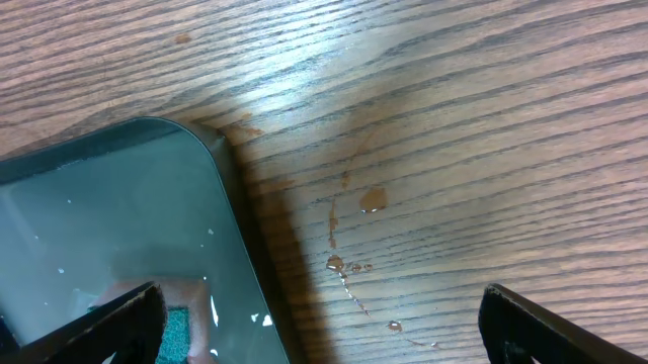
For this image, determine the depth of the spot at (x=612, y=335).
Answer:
0.185 m
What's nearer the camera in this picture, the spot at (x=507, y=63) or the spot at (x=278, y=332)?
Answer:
The spot at (x=507, y=63)
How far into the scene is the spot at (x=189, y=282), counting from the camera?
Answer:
0.185 m
